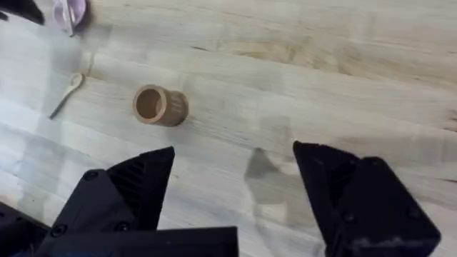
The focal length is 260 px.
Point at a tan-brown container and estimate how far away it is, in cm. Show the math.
Location: (164, 107)
Edge pixels: (133, 102), (188, 109)
Size in pixels = sqrt((188 - 133)^2 + (109 - 102)^2) = 55 px
Physical size ≈ 8.3 cm
Depth = focal length * physical size / size in pixels = 260 * 8.3 / 55 = 39.2 cm
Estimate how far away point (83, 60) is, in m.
0.50
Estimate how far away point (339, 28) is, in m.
0.37
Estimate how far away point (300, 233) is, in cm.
35.7
